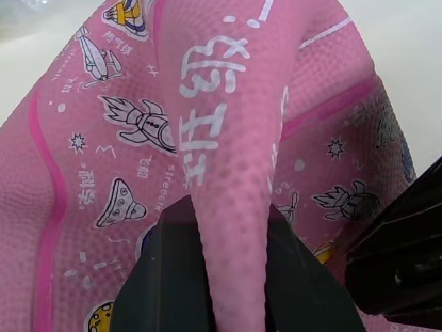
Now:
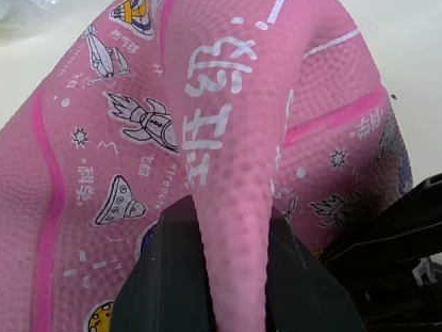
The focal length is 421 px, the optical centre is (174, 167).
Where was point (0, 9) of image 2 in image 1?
out of view
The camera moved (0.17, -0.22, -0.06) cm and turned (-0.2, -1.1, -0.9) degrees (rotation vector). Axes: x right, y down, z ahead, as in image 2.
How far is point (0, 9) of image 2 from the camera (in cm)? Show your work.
In image 1: out of view, so can't triangulate
Estimated depth ≈ 33.5 cm
